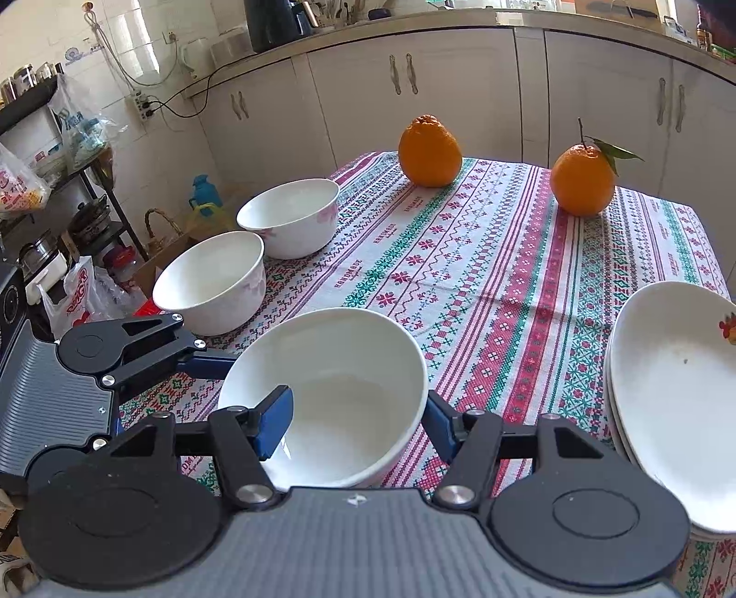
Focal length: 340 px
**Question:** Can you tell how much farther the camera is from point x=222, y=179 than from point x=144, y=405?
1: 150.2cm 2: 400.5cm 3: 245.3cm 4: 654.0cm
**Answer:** 1: 150.2cm

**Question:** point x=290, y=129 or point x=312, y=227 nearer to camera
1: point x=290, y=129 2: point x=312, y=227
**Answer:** 2: point x=312, y=227

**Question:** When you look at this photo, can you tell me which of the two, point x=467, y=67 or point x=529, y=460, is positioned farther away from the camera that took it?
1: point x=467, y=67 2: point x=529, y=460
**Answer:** 1: point x=467, y=67

